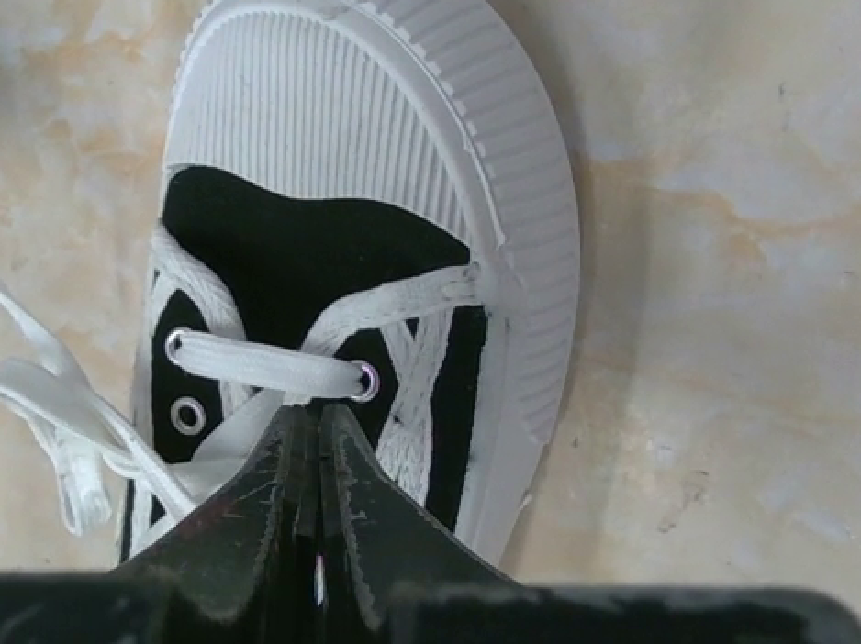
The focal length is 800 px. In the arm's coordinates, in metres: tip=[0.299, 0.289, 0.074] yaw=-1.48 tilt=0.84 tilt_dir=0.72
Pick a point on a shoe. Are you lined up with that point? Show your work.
Shoe: pixel (368, 243)
Spot straight below the gripper: (449, 350)
Gap right in the image ≈ 0.000 m
Gap up in the image ≈ 0.032 m
Image right, in the arm's axes = (cos(yaw), sin(yaw)) = (cos(-1.48), sin(-1.48)) = (0.091, -0.996)
Image up, in the arm's axes = (-sin(yaw), cos(yaw)) = (0.996, 0.091)
Move = gap right × image right + gap up × image up = 0.000 × (0.091, -0.996) + 0.032 × (0.996, 0.091) = (0.032, 0.003) m
Goal = tip + move = (0.299, 0.289) + (0.032, 0.003) = (0.331, 0.292) m
Distance to move = √(0.032² + 0.003²) = 0.032 m
Lined up (within 0.02 m)? 0.032 ≥ 0.02, so no
